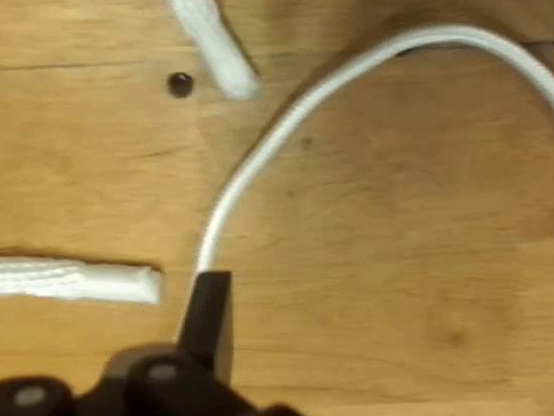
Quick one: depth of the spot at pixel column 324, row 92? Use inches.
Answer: Estimated at 10.3 in.
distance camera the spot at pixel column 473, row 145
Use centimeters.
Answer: The spot at pixel column 473, row 145 sits about 26.9 cm away.
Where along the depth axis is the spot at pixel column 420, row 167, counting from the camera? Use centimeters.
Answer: Approximately 27.4 cm.
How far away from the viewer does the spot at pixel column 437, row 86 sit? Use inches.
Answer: It's 10.2 in away.
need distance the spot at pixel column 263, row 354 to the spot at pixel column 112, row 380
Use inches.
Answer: The distance is about 7.9 in.
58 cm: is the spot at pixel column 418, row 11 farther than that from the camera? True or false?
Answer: false
